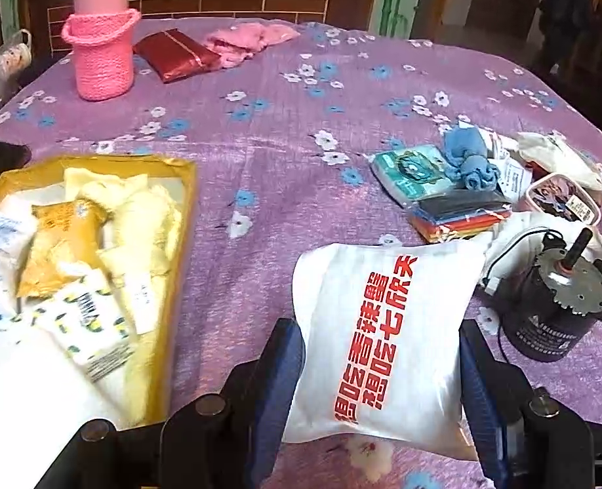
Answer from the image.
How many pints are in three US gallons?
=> 24 US pints
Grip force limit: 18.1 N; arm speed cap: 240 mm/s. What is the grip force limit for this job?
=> 18.1 N
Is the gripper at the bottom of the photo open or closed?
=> The gripper is open, with its two jaws apart on either side of a white packet.
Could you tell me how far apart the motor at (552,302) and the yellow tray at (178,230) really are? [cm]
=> approx. 22.1 centimetres
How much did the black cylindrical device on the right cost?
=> Can't tell from the photo.
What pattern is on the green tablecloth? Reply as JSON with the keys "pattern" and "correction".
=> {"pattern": "white and blue flowers", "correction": "The tablecloth is purple, not green."}
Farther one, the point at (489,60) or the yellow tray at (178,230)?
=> the point at (489,60)
